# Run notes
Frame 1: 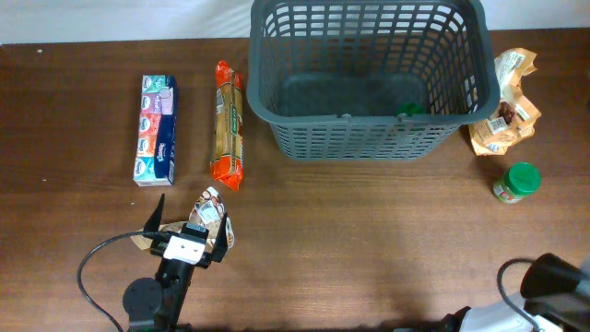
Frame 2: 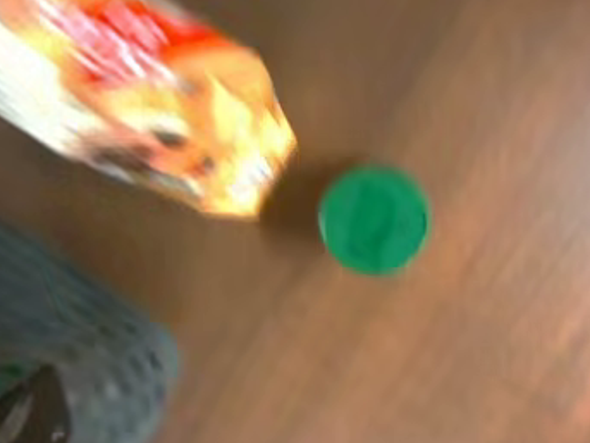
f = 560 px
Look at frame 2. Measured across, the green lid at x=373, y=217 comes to three inches.
